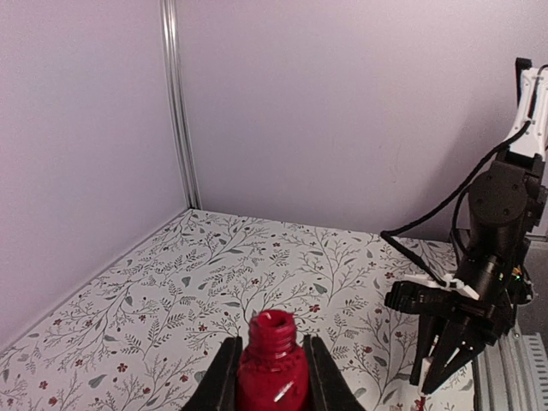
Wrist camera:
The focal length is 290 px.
Need depth of point (199, 193) from the camera. (in centimetres) Leave out the unit. 88.0
Is the gap between the camera and point (414, 313) smaller than 12 centimeters? no
Check whether the distance from the camera to point (76, 27) exceeds 20 centimeters. yes
Which is closest to the camera between point (166, 323) and point (313, 255)? point (166, 323)
Let me know the depth of point (476, 68). (in centimetres) Leave out the unit. 46.0
